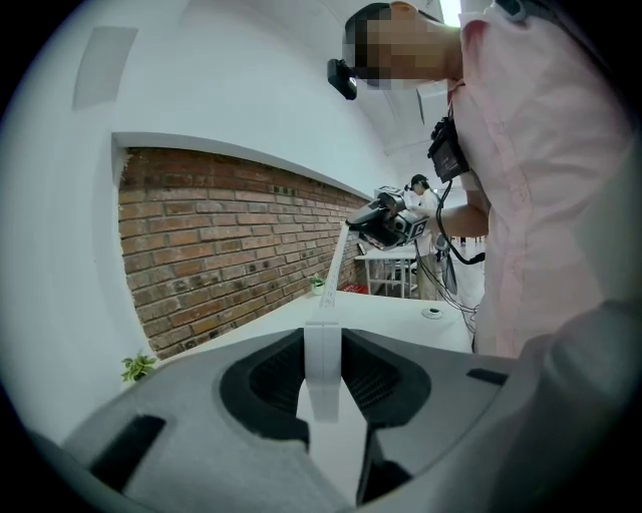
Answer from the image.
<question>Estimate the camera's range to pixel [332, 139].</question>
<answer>1.042 m.</answer>
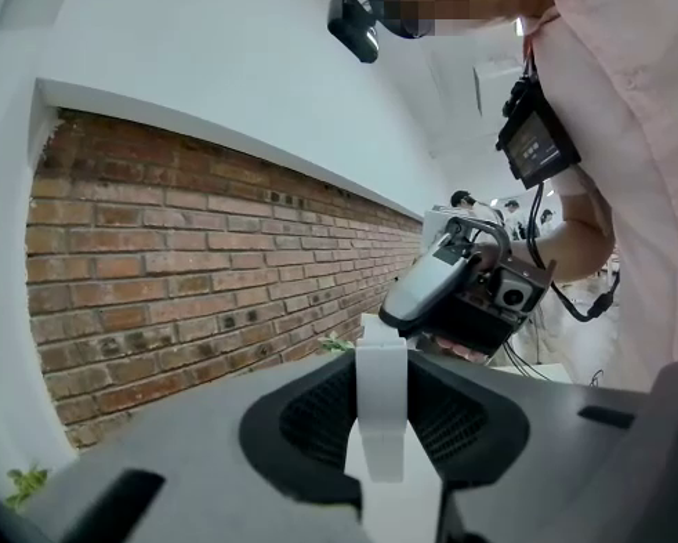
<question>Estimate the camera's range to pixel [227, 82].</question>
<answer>0.426 m.</answer>
